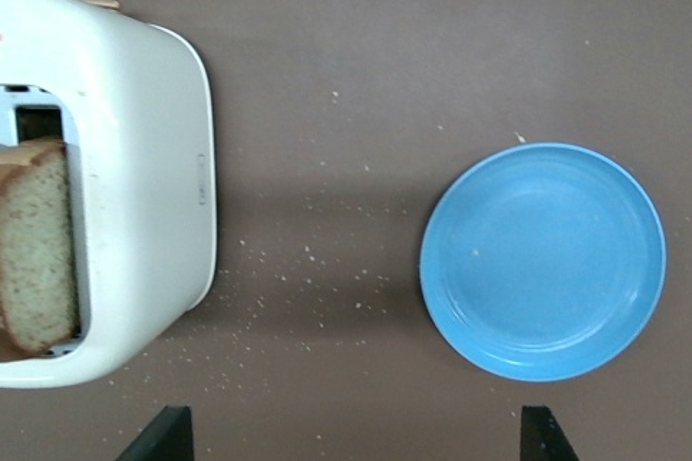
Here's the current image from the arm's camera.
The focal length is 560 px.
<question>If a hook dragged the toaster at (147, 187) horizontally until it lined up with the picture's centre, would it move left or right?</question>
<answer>Right</answer>
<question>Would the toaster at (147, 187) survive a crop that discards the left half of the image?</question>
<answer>No</answer>
